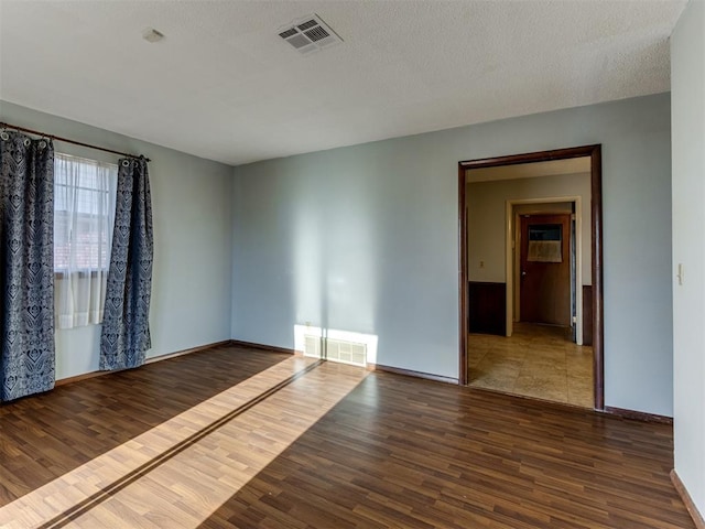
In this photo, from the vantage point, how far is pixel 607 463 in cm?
217

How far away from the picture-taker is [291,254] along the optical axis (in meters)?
4.62

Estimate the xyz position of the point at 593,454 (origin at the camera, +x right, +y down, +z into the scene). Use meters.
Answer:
(1.51, 1.19, 2.27)

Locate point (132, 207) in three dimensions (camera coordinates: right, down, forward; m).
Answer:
(-2.36, -0.61, 3.89)

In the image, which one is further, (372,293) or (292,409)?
(372,293)

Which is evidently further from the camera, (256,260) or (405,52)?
(256,260)

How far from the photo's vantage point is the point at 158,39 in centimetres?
213

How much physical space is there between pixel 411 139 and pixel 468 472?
119 inches

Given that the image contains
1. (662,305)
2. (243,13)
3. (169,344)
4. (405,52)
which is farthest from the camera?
(169,344)

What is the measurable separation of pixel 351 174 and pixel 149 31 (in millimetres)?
2402

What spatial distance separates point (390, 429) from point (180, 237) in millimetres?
3404

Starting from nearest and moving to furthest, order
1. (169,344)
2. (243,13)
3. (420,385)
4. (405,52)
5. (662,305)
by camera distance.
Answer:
(243,13), (405,52), (662,305), (420,385), (169,344)

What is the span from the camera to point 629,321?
2.83 m

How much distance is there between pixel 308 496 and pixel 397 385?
5.80 feet

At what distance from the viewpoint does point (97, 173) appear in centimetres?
364

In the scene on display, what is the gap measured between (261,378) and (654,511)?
10.1ft

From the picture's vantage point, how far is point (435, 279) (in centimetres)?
365

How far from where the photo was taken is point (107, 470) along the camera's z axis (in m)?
2.09

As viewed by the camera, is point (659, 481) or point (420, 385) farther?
point (420, 385)

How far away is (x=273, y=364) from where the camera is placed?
417 centimetres

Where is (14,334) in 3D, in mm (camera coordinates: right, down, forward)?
(-2785, 577, 2982)

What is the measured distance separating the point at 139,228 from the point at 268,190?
1.61 meters

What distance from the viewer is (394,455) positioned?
7.39 ft
